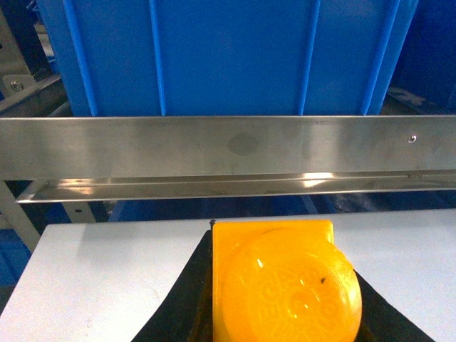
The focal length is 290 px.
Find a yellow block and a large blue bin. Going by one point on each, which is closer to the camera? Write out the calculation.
Yellow block: at (285, 285), depth ≈ 6.1 cm
Large blue bin: at (228, 56), depth ≈ 25.7 cm
Comparison: 6.1 < 25.7
Answer: yellow block
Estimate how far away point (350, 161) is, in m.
0.322
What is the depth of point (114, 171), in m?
0.303
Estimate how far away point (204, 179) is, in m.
0.320
